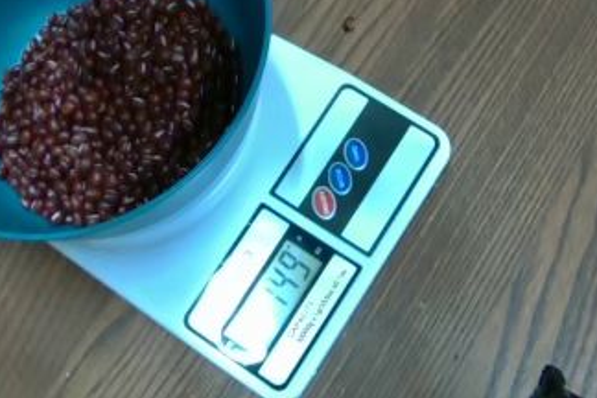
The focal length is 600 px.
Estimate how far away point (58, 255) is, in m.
0.316
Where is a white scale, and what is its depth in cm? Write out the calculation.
Pixel: (249, 271)
Opposite edges: (169, 331), (352, 76)
Apparent size = √((352 - 169)² + (331 - 76)²) = 314 px
Actual size ≈ 15.1 cm
Distance from the camera = focal length × actual size / apparent size = 600 × 15.1 / 314 = 28.9 cm
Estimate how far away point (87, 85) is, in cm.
27.5
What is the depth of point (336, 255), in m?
0.277
